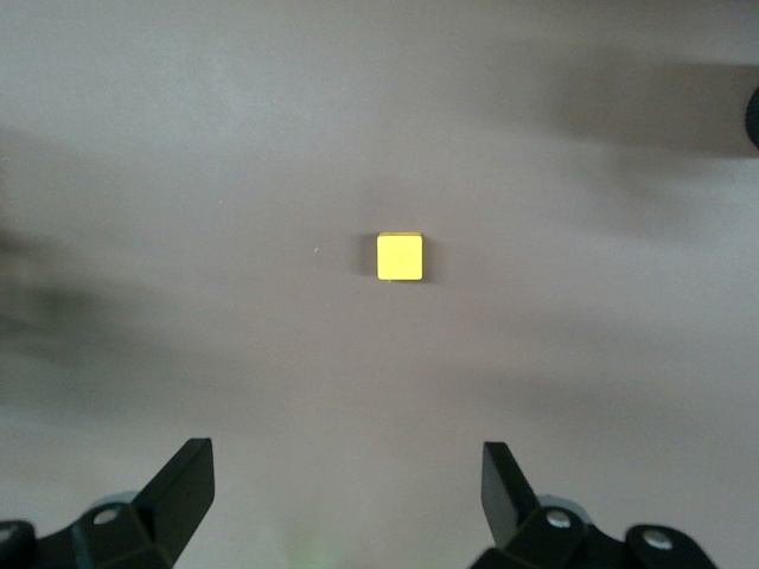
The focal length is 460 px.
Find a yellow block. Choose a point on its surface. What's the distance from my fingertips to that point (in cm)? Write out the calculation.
Where the fingertips would meet: at (352, 453), depth ≈ 16.4 cm
Yellow block: at (399, 249), depth ≈ 50.8 cm
Forward = object depth − fingertip depth = 50.8 − 16.4 = 34.4 cm
Right of the fingertips ≈ 2.9 cm
Down from the fingertips ≈ -10.0 cm
Distance = √(forward² + right² + down²) = √(34.4² + 2.9² + (-10.0)²) = 35.9 cm
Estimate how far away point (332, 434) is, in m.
0.617
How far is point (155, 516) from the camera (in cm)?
11.3
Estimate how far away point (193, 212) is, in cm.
56.6
